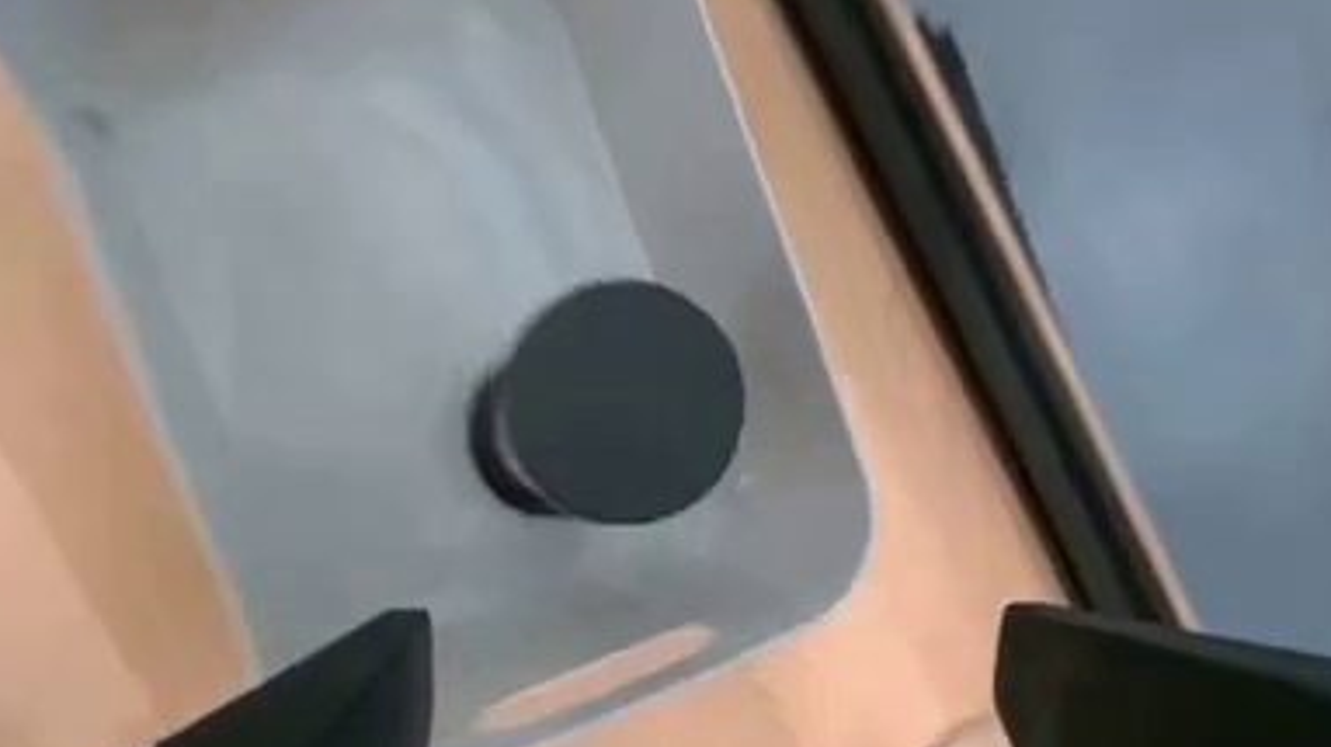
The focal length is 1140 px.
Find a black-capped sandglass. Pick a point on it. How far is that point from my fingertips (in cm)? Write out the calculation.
Where the fingertips would meet: pixel (738, 665), depth ≈ 10.9 cm
Black-capped sandglass: pixel (606, 401), depth ≈ 21.4 cm
Ahead = object depth - fingertip depth = 21.4 - 10.9 = 10.5 cm
Right of the fingertips ≈ -1.5 cm
Down from the fingertips ≈ -3.2 cm
Distance = √(ahead² + right² + down²) = √(10.5² + (-1.5)² + (-3.2)²) = 11.1 cm
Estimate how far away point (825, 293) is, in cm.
33.0
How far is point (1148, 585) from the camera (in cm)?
33.5
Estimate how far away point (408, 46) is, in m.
0.30
